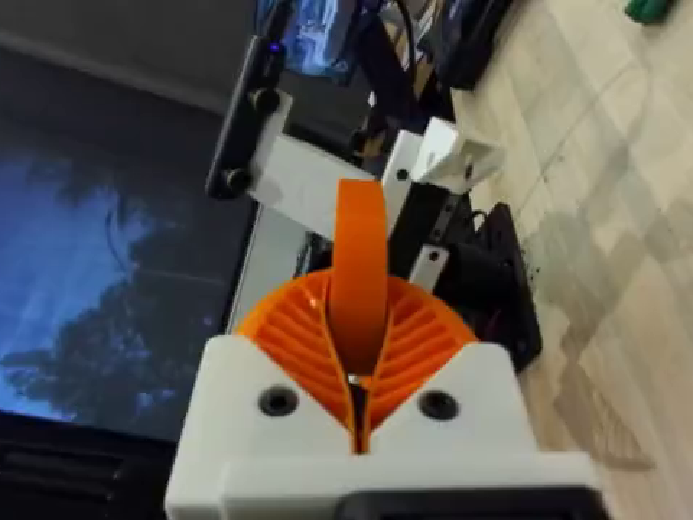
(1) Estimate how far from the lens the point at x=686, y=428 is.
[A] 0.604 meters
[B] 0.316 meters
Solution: B
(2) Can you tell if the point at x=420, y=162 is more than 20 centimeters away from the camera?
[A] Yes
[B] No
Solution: A
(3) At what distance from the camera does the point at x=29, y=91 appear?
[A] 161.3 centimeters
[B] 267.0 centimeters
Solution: B
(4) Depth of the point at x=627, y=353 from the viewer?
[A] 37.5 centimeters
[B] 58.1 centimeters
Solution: A
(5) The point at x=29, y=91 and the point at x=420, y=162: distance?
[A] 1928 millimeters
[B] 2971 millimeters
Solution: B
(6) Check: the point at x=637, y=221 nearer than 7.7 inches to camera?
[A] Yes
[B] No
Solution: B
